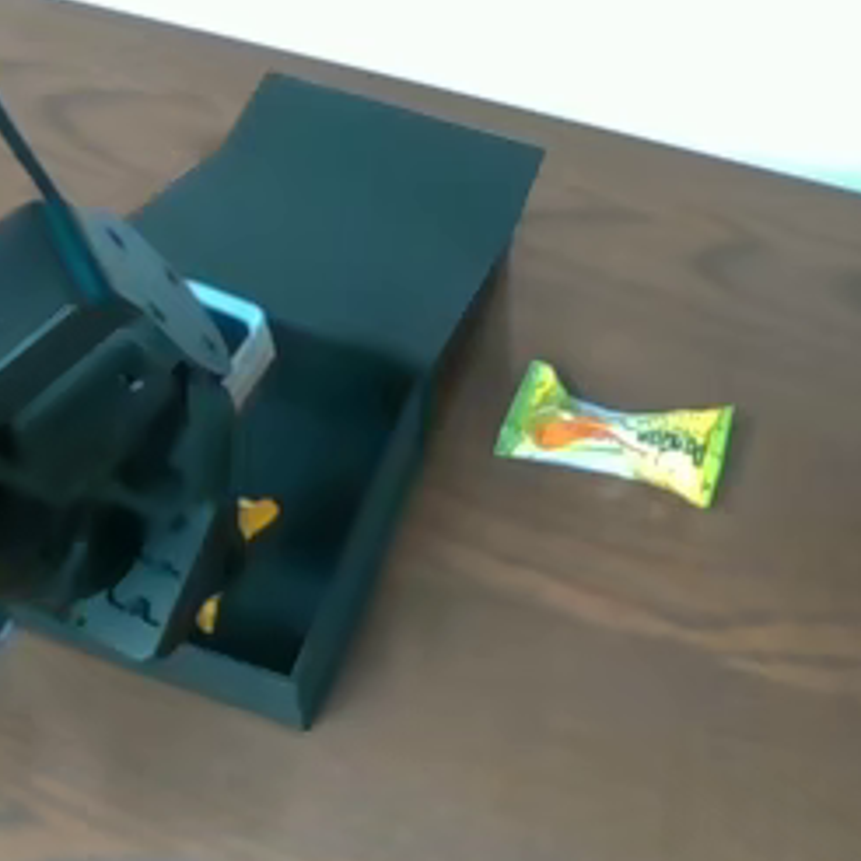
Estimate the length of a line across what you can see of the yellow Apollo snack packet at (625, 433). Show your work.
Physical size ≈ 12.1 cm
Endpoints: (511, 405), (721, 458)
Apparent size = √((721 - 511)² + (458 - 405)²) = 217 px
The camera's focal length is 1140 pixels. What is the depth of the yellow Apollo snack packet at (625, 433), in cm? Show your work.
Depth = focal length × physical size / apparent size = 1140 × 12.1 / 217 = 63.6 cm
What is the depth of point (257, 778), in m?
0.564
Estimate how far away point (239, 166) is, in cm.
72.9
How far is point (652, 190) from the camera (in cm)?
74.3
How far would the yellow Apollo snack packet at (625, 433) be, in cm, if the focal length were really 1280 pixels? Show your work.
Depth = focal length × physical size / apparent size = 1280 × 12.1 / 217 = 71.4 cm
